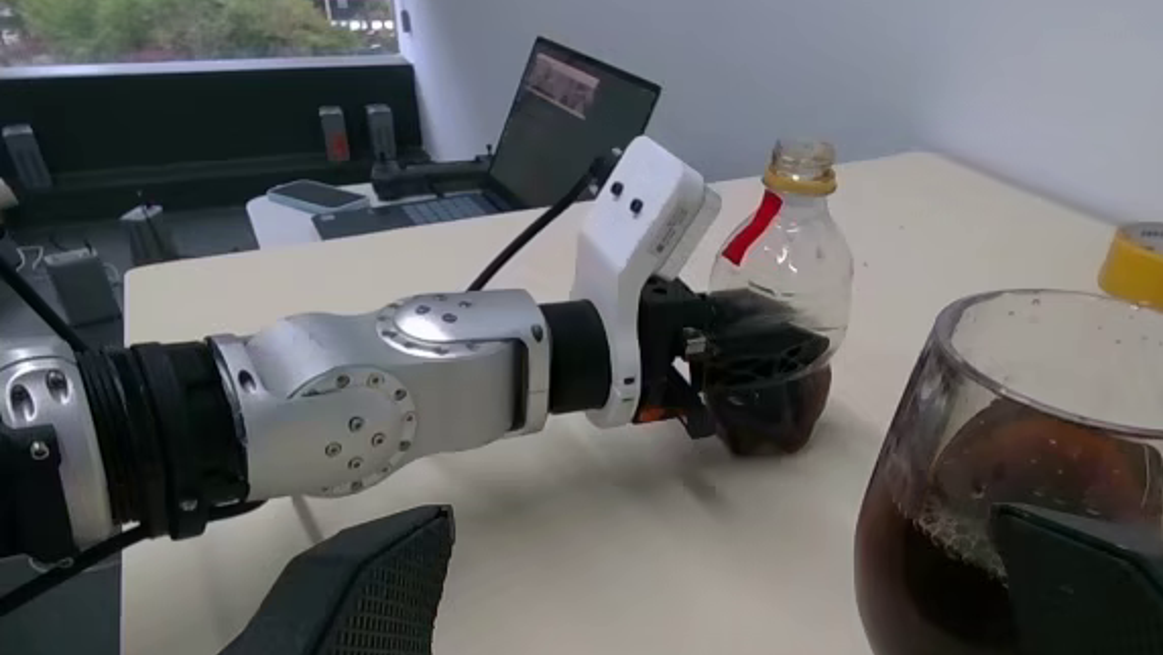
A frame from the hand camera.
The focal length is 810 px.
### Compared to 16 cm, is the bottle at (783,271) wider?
no

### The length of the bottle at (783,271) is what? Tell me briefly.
Approximately 15 cm.

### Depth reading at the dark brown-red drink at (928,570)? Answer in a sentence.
It's 17 cm away.

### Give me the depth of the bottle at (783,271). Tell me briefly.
Estimated at 36 cm.

